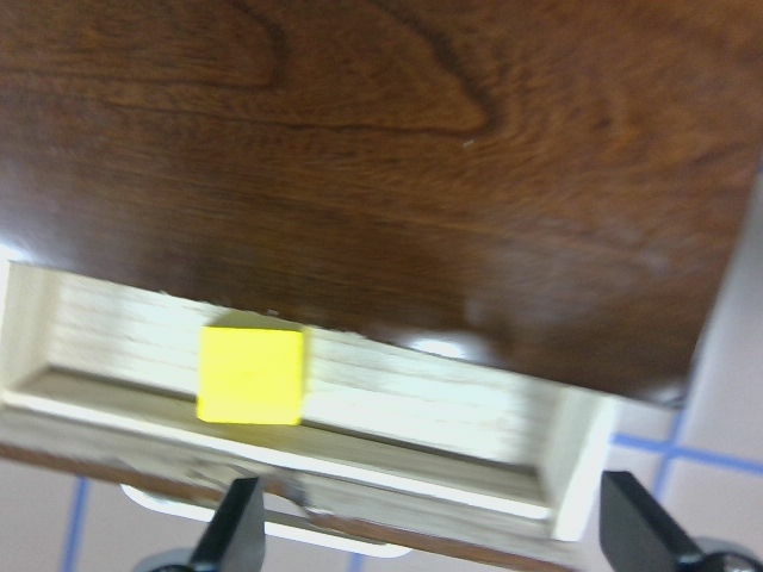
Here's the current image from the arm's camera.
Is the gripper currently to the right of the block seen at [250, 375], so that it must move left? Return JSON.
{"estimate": true}
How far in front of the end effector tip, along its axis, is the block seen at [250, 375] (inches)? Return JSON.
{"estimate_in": 5.6}
